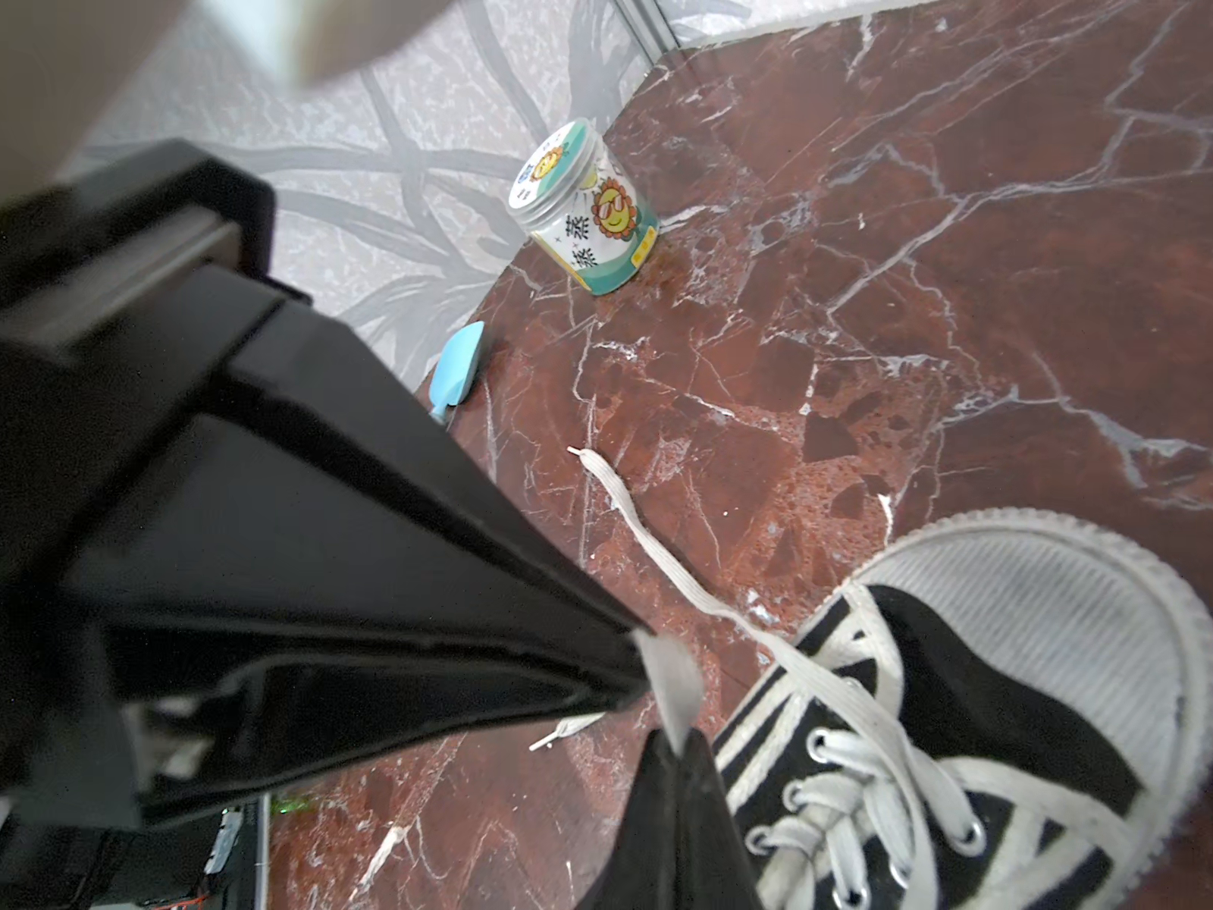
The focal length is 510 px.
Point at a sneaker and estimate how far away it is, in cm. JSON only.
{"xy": [968, 750], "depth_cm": 13.2}
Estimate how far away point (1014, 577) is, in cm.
14.1
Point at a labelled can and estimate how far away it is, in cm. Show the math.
Location: (578, 206)
Endpoints: (542, 247), (627, 175)
Size in pixels = √((627 − 542)² + (247 − 175)²) = 111 px
Physical size ≈ 7.9 cm
Depth = focal length × physical size / size in pixels = 510 × 7.9 / 111 = 36.3 cm
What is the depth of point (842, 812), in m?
0.131
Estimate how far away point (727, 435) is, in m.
0.277
